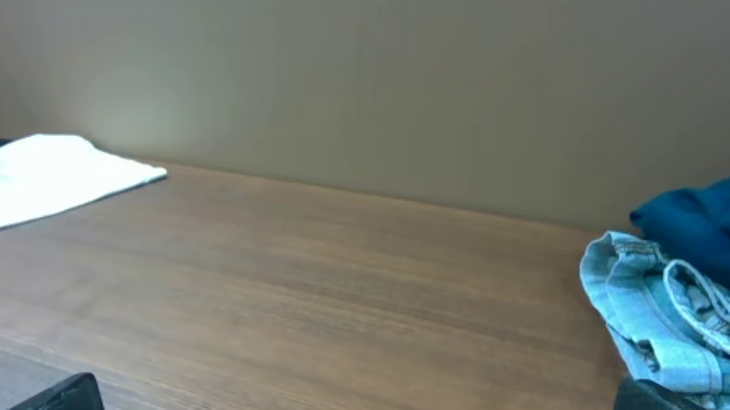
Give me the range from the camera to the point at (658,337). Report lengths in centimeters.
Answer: Approx. 35.6 cm
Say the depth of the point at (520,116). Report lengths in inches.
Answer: Approx. 22.8 in
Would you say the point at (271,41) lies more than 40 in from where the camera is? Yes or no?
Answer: No
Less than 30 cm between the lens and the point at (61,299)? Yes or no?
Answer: No
